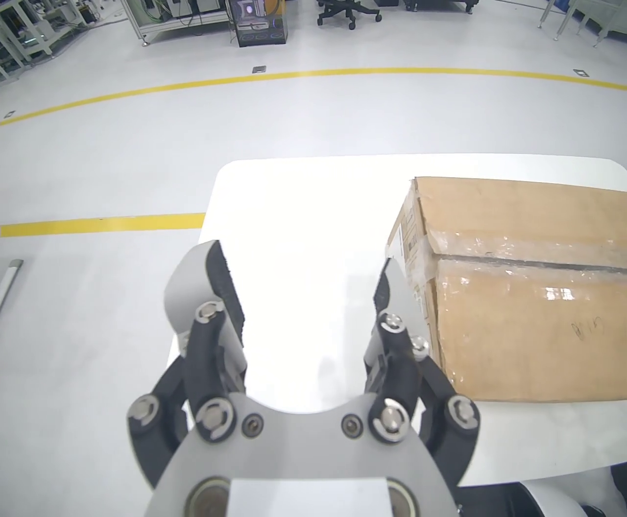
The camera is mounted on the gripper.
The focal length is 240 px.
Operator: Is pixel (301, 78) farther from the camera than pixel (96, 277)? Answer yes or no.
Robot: yes
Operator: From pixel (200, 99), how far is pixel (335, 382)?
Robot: ~86.5 in
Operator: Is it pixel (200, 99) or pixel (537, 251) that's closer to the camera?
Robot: pixel (537, 251)
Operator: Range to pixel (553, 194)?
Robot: ~10.4 in
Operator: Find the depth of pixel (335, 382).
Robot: ~13.2 in
